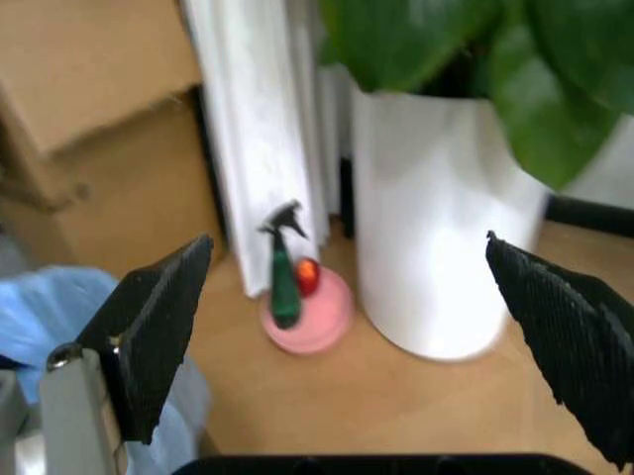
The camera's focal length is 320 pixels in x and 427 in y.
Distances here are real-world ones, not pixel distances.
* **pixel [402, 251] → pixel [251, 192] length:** 13.9 inches
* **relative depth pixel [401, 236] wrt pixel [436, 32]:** 12.3 inches
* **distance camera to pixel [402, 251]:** 22.9 inches
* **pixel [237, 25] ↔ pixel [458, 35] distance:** 18.2 inches
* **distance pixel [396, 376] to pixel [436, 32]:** 20.9 inches
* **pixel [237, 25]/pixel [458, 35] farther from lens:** pixel [237, 25]
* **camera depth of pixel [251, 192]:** 28.6 inches
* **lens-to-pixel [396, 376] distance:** 25.8 inches
